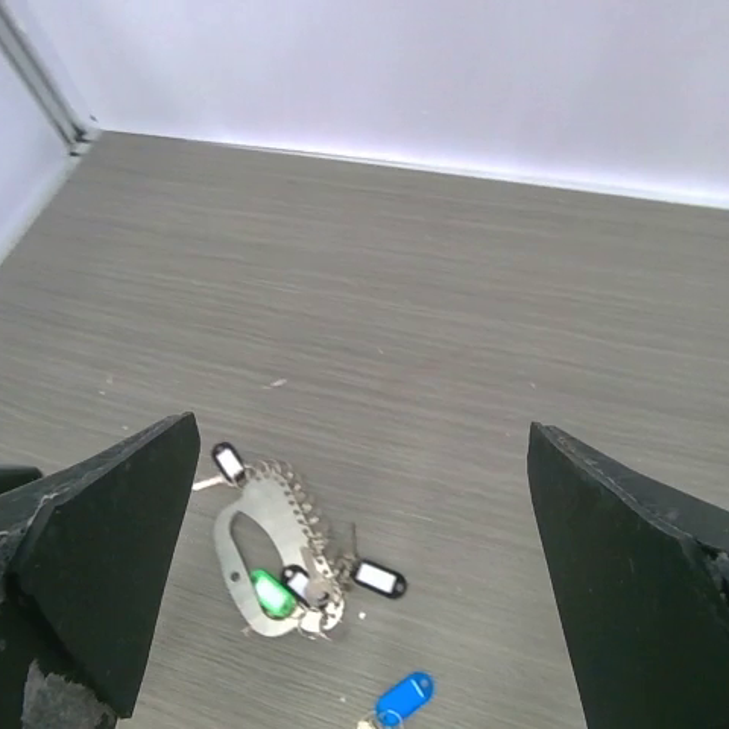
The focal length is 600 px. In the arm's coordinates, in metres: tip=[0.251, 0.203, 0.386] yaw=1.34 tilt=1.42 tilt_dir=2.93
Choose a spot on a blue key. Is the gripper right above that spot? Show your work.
Blue key: at (406, 697)
Going straight down, the gripper lands at: (437, 632)
Gap right in the picture ≈ -0.025 m
Gap up in the picture ≈ -0.045 m
Picture right, in the arm's axes = (cos(yaw), sin(yaw)) = (cos(1.34), sin(1.34)) = (0.229, 0.973)
Picture up, in the arm's axes = (-sin(yaw), cos(yaw)) = (-0.973, 0.229)
Move = gap right · picture right + gap up · picture up = -0.025 · (0.229, 0.973) + (-0.045) · (-0.973, 0.229) = (0.038, -0.035) m
Goal = tip + move = (0.251, 0.203) + (0.038, -0.035) = (0.289, 0.168) m
Distance to move = √(0.038² + (-0.035)²) = 0.052 m
Lined up (within 0.02 m)? 0.052 ≥ 0.02, so no
